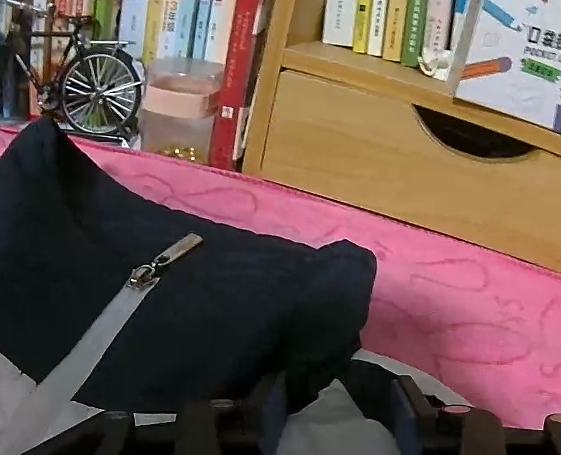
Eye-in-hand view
1. What's the camera-distance offset of pixel (119, 78) beyond pixel (294, 144), in m?
0.052
2. For this photo, is pixel (425, 2) or pixel (379, 333) closer to the camera?
pixel (379, 333)
3. the depth at pixel (67, 24), in m?
0.324
